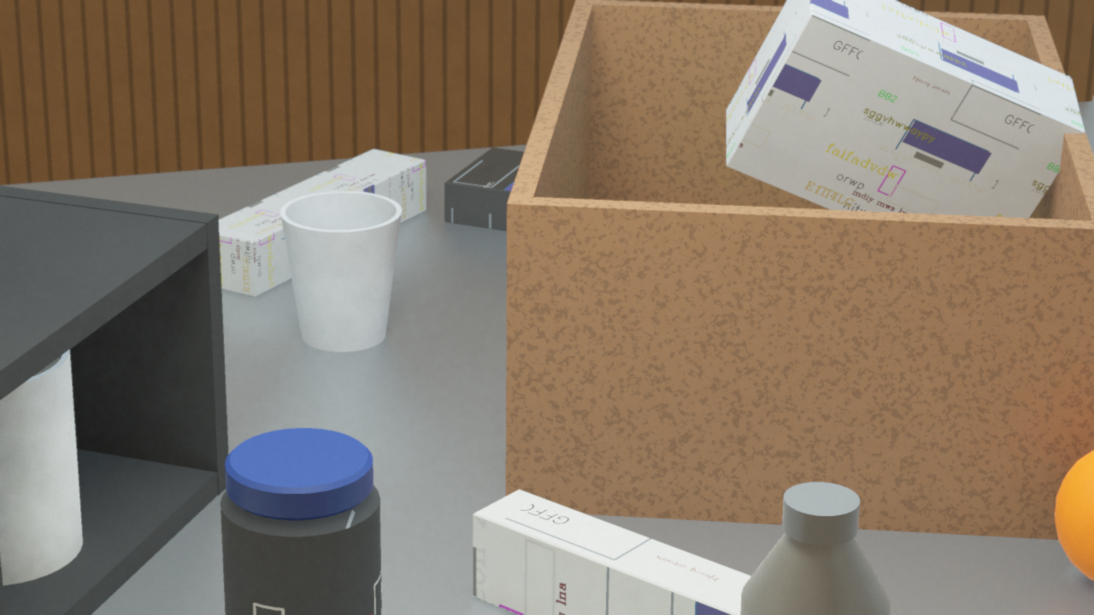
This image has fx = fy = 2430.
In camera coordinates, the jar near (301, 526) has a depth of 1.0m.
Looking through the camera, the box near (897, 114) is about 1.3m away.
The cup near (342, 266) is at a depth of 1.4m.
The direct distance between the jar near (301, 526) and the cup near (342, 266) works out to 0.5m.
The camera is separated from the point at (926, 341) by 1.2m.
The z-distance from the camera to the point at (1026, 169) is 1.3m.
